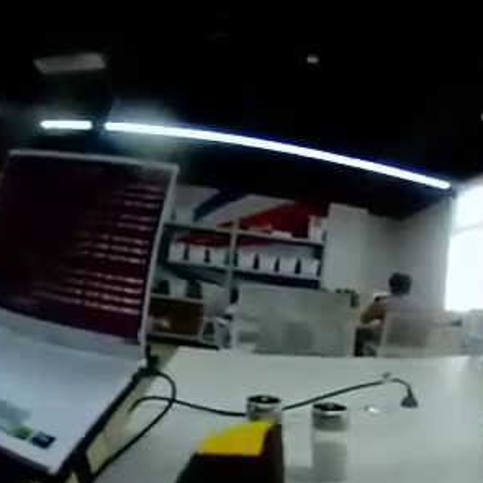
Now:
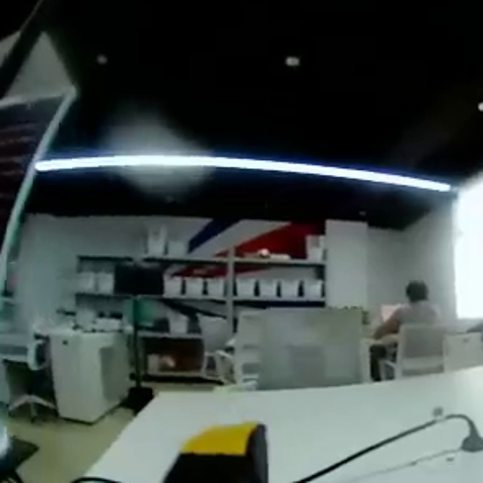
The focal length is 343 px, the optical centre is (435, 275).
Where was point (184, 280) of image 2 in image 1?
[187, 247]
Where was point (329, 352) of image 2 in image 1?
[319, 330]
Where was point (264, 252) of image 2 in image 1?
[267, 228]
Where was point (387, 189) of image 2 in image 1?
[390, 180]
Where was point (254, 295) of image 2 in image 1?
[253, 268]
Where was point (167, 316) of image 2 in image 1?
[168, 279]
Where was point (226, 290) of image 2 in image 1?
[227, 260]
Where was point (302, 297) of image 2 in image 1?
[298, 274]
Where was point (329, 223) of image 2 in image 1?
[333, 207]
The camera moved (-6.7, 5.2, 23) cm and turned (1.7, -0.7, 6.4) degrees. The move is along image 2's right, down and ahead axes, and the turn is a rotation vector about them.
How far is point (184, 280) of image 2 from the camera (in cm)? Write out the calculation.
Match in image 1: (187, 247)
Lens distortion: too large to triangulate
Depth by eye ~ 389.1 cm
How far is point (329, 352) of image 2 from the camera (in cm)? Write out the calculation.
Match in image 1: (319, 330)
Lens distortion: too large to triangulate
Depth by eye ~ 135.6 cm
